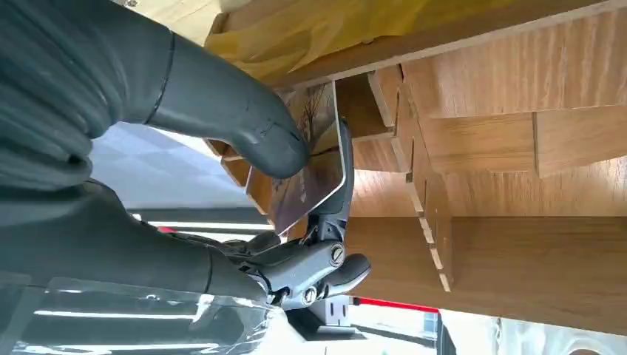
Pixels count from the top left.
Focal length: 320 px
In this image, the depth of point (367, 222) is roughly 10 inches.
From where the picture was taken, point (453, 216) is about 9 inches away.
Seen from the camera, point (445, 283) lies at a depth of 8 inches.
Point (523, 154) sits 6 inches from the camera.
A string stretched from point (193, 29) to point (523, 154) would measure 8 inches.
